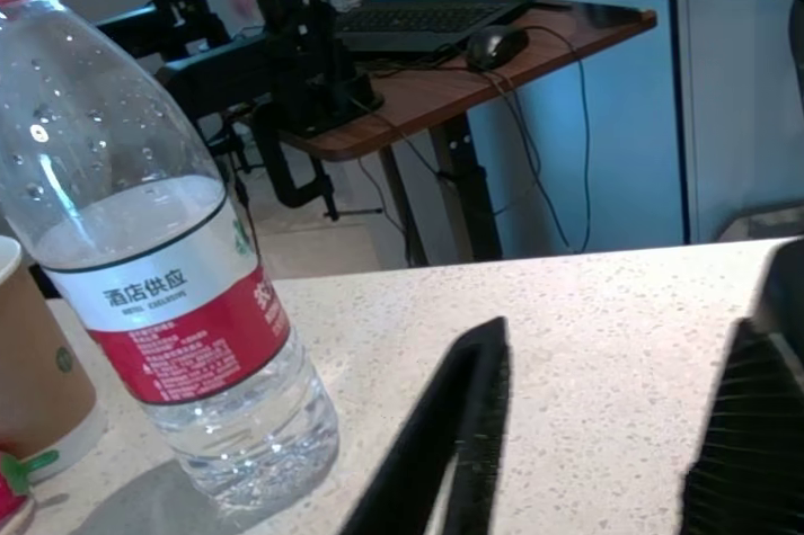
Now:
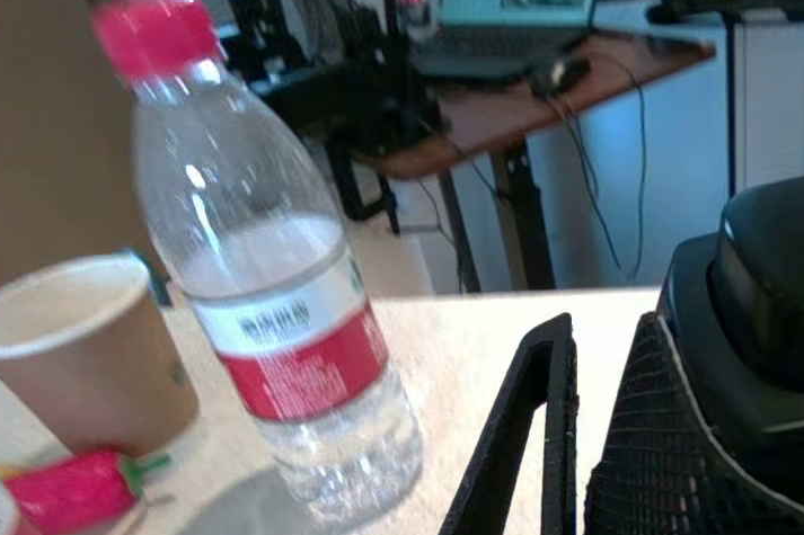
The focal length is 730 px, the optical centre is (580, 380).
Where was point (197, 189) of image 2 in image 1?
[40, 143]
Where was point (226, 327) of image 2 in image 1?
[91, 300]
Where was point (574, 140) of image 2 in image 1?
[513, 113]
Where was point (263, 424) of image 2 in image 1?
[150, 408]
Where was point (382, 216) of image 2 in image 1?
[319, 200]
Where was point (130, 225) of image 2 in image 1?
hidden
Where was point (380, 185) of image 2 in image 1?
[314, 167]
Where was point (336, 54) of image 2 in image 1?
[256, 28]
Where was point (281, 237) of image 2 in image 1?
[149, 198]
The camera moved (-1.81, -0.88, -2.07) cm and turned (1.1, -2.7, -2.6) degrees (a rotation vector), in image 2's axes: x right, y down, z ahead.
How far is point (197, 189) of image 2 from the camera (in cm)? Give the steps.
Same point in image 1: (40, 143)
Lens distortion: small
Corrected for the turn = (40, 143) rotated by (-1.1, 2.7, 2.6) degrees = (105, 143)
Shift in x = 105 - 197 = -92 px
Pixels from centre = 105 - 580 = -475 px
Depth = (focal length × move right - pixels from centre × move ahead) / shift = (730 × (-1.81) - (-475) × (-2.07)) / (-92) = (-1321.3 - 983.25) / (-92) = -2304.55 / (-92) = 25.0 cm
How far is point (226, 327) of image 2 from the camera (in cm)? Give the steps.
Same point in image 1: (91, 300)
Lens distortion: small
Corrected for the turn = (91, 300) rotated by (-1.1, 2.7, 2.6) degrees = (144, 296)
Shift in x = 144 - 226 = -82 px
Pixels from centre = 144 - 580 = -436 px
Depth = (focal length × move right - pixels from centre × move ahead) / shift = (730 × (-1.81) - (-436) × (-2.07)) / (-82) = (-1321.3 - 902.52) / (-82) = -2223.82 / (-82) = 27.1 cm
